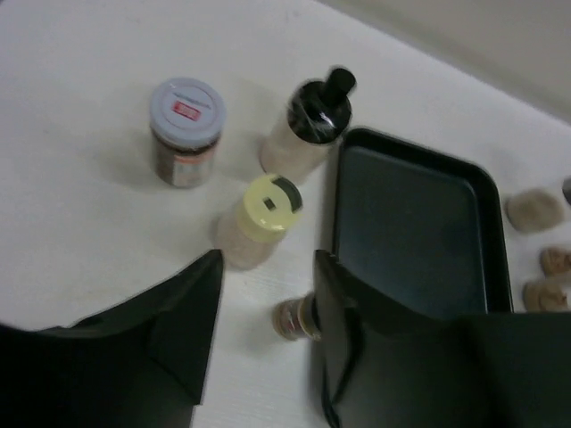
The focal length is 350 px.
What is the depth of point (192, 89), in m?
0.284
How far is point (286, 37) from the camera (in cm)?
46.6
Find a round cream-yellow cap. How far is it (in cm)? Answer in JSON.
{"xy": [270, 209], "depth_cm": 25.8}
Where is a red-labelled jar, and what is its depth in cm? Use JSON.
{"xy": [187, 109], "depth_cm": 27.7}
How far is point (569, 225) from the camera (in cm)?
52.4
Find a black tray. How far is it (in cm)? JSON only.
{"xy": [419, 231], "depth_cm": 42.9}
